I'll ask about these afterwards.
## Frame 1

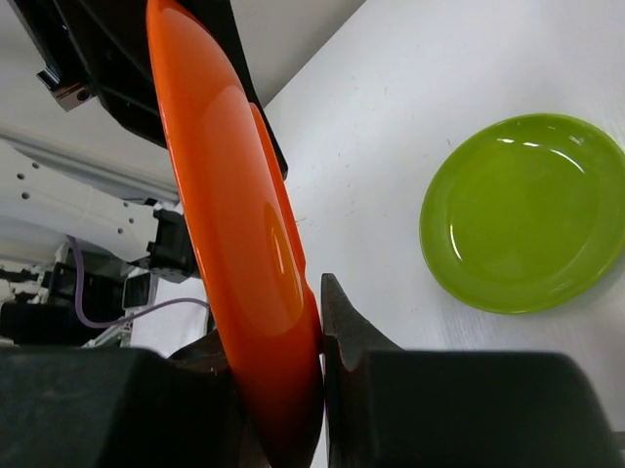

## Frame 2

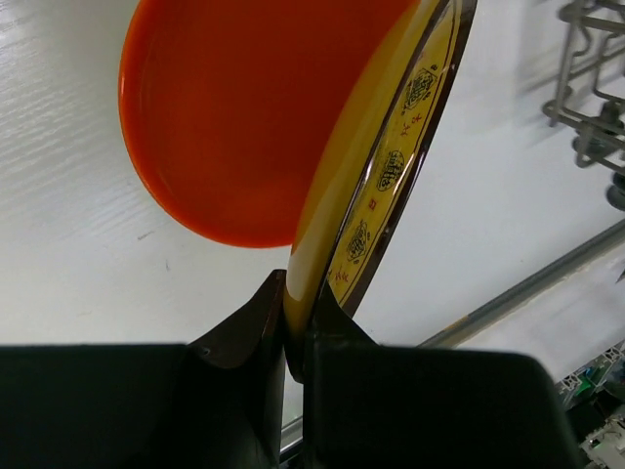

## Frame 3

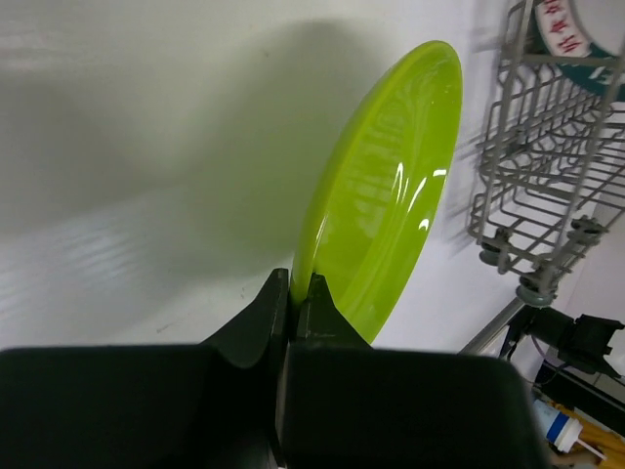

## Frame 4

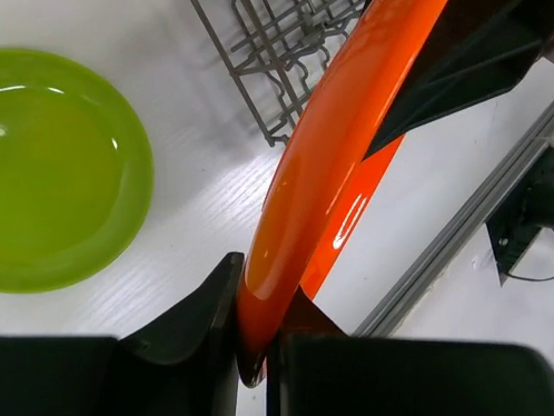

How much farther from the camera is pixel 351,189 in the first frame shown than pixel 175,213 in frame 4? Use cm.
10.0 centimeters
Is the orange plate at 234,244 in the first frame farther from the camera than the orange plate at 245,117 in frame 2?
no
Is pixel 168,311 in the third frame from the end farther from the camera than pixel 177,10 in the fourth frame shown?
no
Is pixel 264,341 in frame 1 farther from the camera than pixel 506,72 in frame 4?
no
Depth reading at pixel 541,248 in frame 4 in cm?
70.9 centimeters
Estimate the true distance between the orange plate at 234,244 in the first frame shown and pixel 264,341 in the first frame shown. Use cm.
1.9 centimeters
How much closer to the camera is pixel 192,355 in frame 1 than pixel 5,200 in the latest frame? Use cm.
20.0 centimeters
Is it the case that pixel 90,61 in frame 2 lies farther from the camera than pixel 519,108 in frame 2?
no
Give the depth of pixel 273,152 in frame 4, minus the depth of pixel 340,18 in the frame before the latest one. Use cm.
20.4 centimeters
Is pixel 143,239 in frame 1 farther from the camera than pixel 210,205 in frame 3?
yes
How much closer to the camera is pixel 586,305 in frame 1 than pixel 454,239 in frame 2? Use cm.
9.1 centimeters
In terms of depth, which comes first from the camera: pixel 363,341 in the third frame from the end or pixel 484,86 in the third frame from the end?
pixel 363,341 in the third frame from the end
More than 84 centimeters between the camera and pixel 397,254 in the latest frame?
no
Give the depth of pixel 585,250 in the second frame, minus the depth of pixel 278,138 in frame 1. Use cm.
-14.8 centimeters
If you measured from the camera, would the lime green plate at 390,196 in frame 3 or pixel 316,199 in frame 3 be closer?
pixel 316,199 in frame 3
